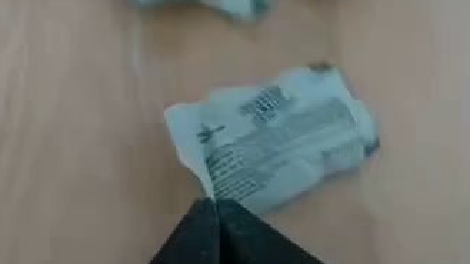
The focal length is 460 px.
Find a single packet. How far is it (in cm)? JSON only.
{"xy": [279, 136], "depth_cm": 11.6}
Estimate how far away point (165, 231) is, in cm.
11.0
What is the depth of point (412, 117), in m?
0.125
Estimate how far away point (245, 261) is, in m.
0.076
